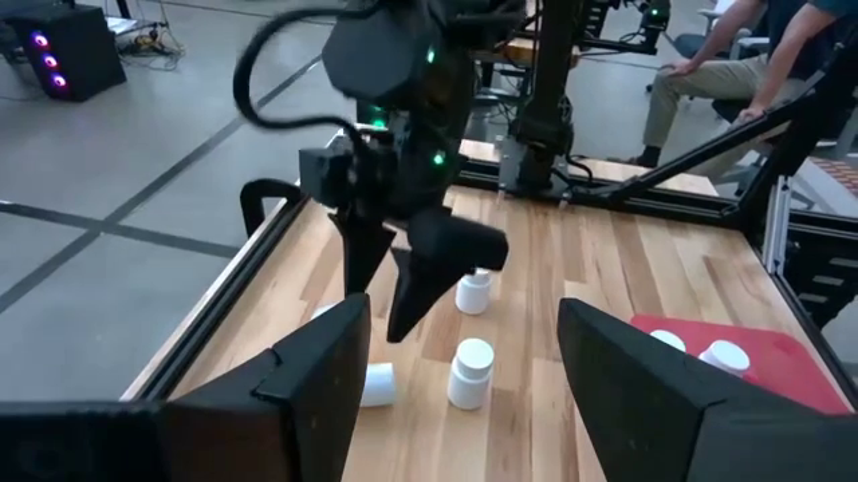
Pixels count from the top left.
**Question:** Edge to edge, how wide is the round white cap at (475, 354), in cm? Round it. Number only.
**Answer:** 4

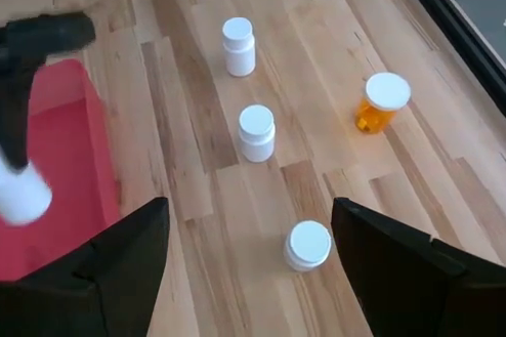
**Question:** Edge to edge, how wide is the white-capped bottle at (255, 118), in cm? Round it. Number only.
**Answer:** 4

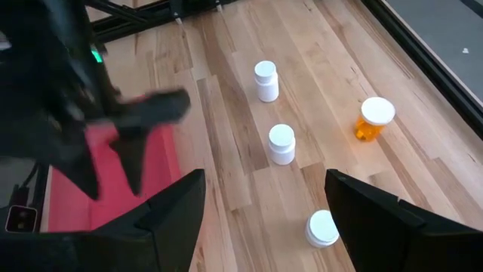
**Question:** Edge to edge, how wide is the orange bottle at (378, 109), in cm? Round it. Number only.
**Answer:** 4

